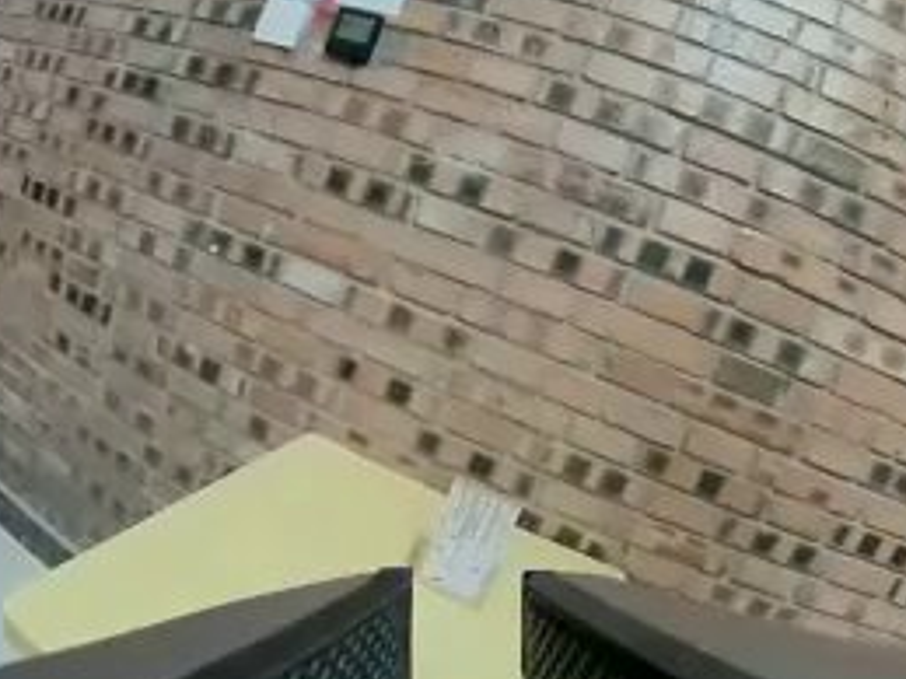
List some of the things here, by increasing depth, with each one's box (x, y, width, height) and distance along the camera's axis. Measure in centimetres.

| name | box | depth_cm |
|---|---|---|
| white card | [420, 480, 98, 122] | 63.0 |
| small black box | [325, 7, 60, 59] | 82.8 |

